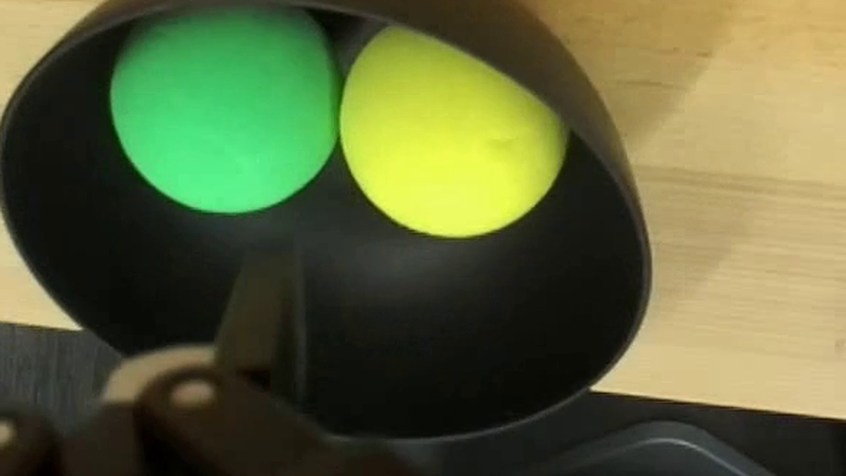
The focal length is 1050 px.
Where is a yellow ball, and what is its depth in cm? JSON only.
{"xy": [453, 140], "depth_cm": 25.3}
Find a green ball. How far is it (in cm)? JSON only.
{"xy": [223, 75], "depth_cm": 25.0}
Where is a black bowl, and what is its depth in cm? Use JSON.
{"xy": [466, 331], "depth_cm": 34.1}
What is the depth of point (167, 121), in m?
0.255
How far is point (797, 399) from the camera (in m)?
0.395
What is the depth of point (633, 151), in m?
0.314
